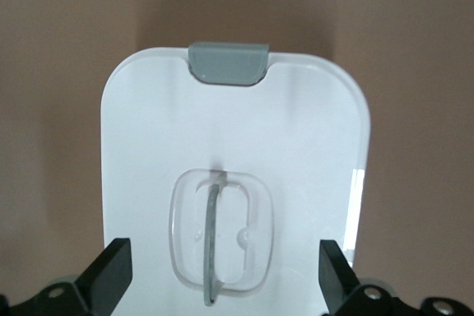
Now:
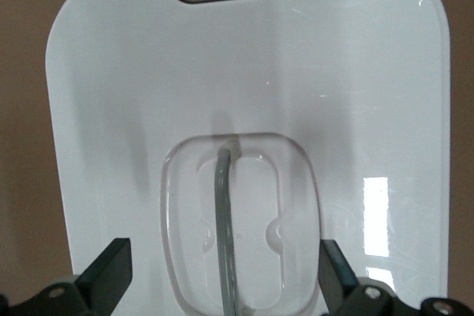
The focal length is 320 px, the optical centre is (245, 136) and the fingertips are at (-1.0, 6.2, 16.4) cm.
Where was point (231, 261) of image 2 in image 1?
[212, 252]
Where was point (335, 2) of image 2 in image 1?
[298, 98]
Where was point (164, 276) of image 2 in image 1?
[167, 255]
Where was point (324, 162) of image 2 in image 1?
[279, 197]
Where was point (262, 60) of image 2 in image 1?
[247, 127]
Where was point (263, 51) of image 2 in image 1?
[249, 122]
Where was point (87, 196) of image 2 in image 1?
[119, 199]
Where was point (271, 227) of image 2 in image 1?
[241, 233]
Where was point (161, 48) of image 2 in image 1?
[181, 109]
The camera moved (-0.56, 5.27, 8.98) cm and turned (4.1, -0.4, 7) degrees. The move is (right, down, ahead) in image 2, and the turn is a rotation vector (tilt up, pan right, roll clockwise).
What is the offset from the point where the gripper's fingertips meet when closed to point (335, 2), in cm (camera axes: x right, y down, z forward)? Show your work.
Same point in image 1: (298, 98)
Lens distortion: small
With the camera's turn undone = (298, 98) rotated by (-4.1, 0.4, -7) degrees = (296, 115)
Shift in y = 115 - 2 = 113 px
Pixels from centre = 115 - 136 = -21 px
Depth = (focal length × move down - pixels from centre × move ahead) / shift = (320 × 5.27 - (-21) × 8.98) / 113 = (1686.4 - (-188.58)) / 113 = 1874.98 / 113 = 16.6 cm
Right of the camera = (x - centre x) × depth / focal length = (335 - 245) × 16.6 / 320 = 4.7 cm
Down from the camera = (y - centre y) × depth / focal length = (2 - 136) × 16.6 / 320 = -7.0 cm
Offset = (right, down, depth) - fingertips = (4.7, -7.0, 16.6) - (-1.0, 6.2, 16.4) = (5.7, -13.2, 0.2) cm
Is that point where the fingertips would close? no
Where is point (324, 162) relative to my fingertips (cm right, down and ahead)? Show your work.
Same point in image 1: (279, 197)
Lens distortion: small
With the camera's turn undone = (279, 197) rotated by (-4.1, 0.4, -7) degrees = (291, 216)
Shift in y = 216 - 162 = 54 px
Pixels from centre = 216 - 136 = 80 px
Depth = (focal length × move down - pixels from centre × move ahead) / shift = (320 × 5.27 - 80 × 8.98) / 54 = (1686.4 - 718.4) / 54 = 968 / 54 = 17.9 cm
Right of the camera = (x - centre x) × depth / focal length = (324 - 245) × 17.9 / 320 = 4.4 cm
Down from the camera = (y - centre y) × depth / focal length = (162 - 136) × 17.9 / 320 = 1.5 cm
Offset = (right, down, depth) - fingertips = (4.4, 1.5, 17.9) - (-1.0, 6.2, 16.4) = (5.4, -4.7, 1.5) cm
Is that point where the fingertips would close? no
